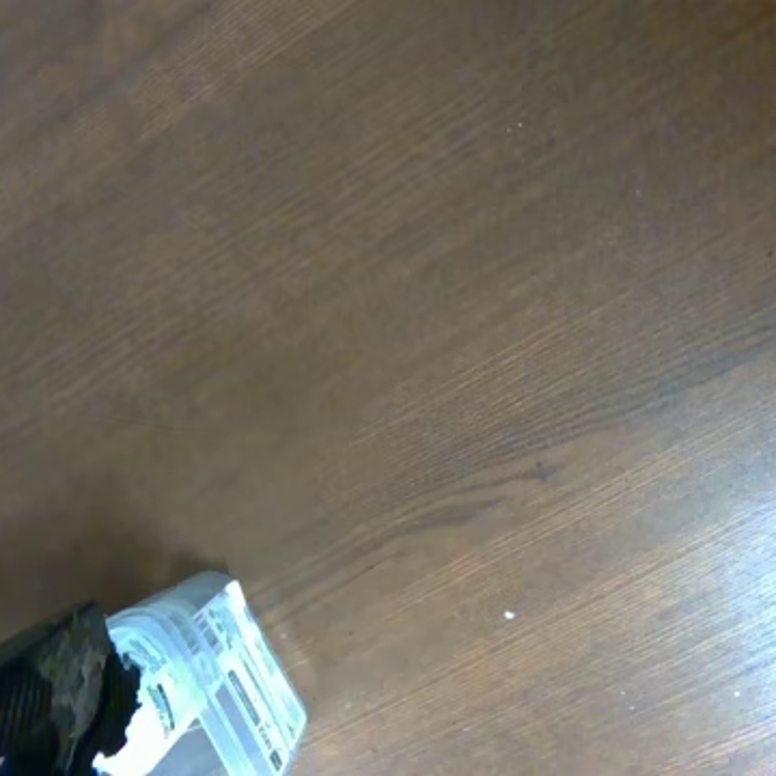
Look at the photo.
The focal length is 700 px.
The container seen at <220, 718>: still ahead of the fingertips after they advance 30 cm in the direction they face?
no
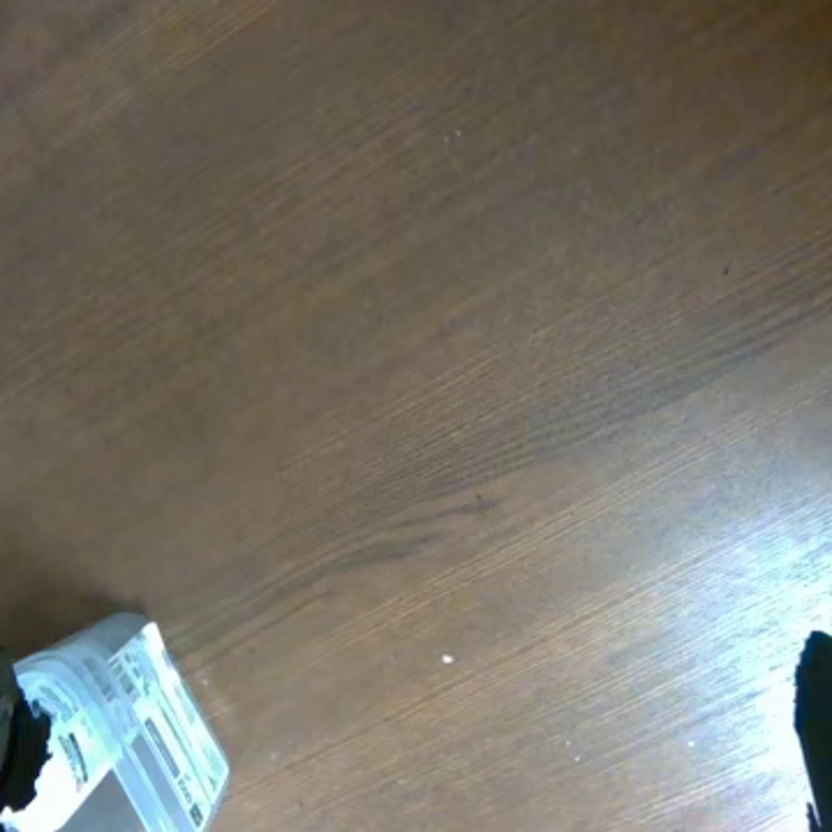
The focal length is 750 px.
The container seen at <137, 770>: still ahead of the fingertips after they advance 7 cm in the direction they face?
yes
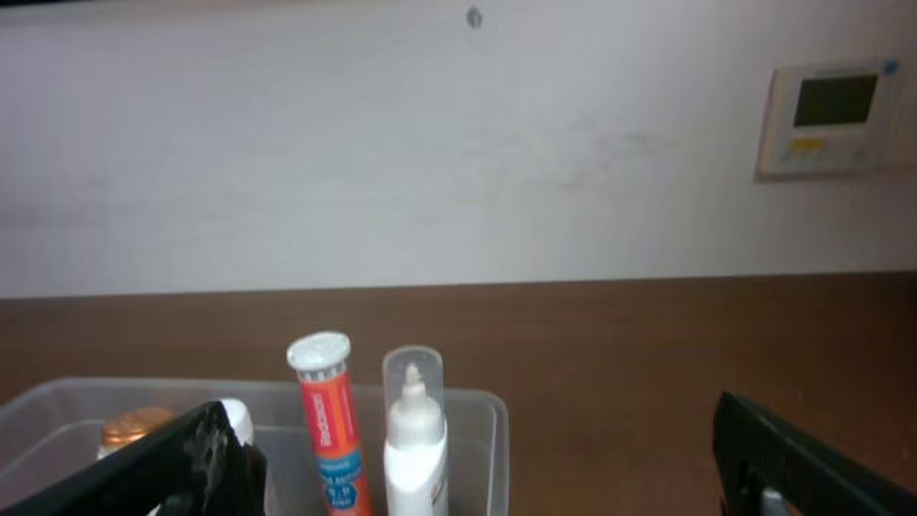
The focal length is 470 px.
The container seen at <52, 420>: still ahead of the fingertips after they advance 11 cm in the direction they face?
yes
